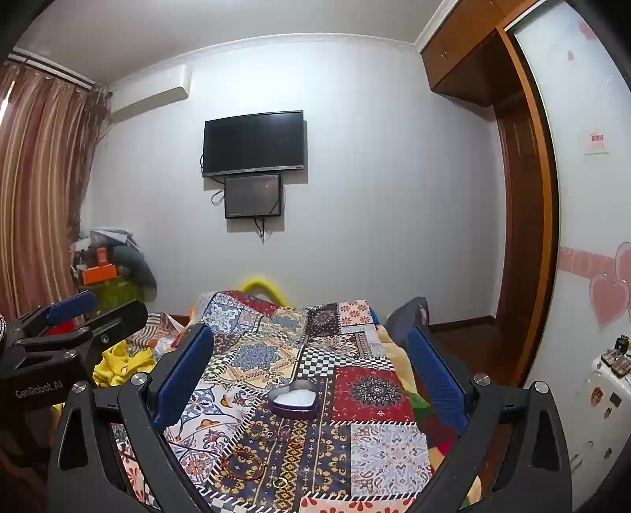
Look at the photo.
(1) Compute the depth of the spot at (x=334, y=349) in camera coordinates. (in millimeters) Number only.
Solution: 742
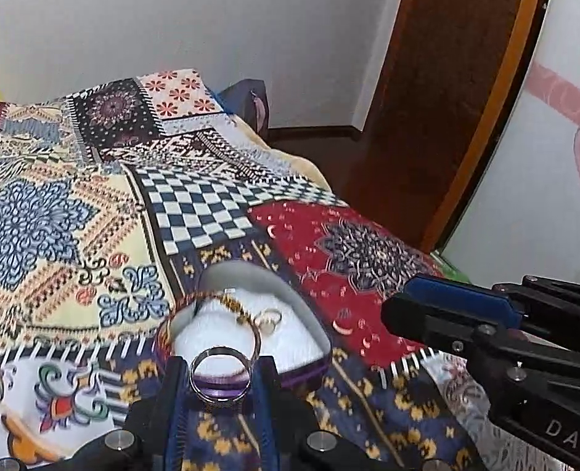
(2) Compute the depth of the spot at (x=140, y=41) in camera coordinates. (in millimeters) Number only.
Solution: 1202
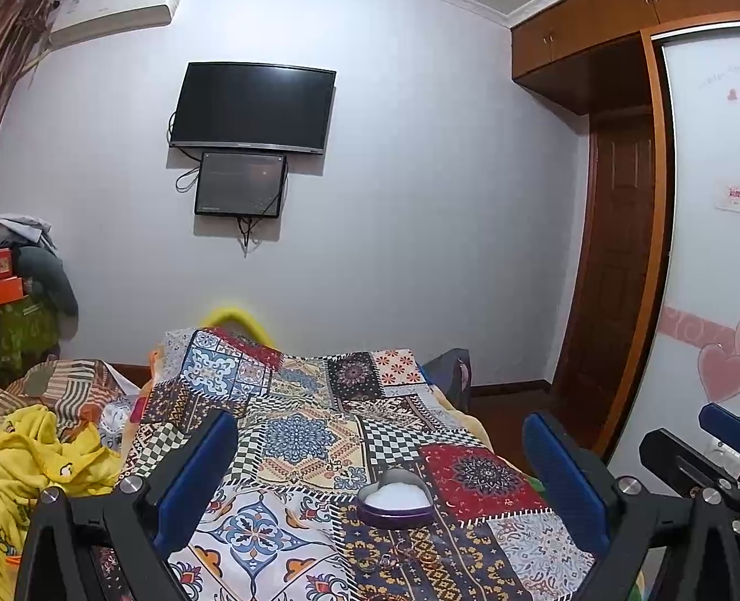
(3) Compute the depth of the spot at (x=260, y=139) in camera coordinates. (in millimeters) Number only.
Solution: 1335
